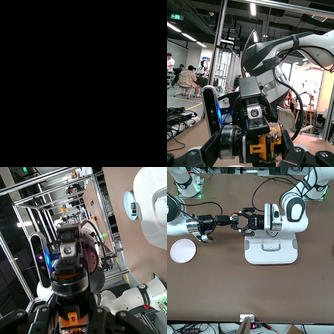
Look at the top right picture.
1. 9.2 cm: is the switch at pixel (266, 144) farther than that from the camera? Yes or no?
yes
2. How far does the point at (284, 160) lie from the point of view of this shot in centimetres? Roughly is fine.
9 cm
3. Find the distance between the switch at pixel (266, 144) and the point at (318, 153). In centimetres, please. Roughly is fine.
5 cm
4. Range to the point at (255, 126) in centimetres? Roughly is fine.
13 cm
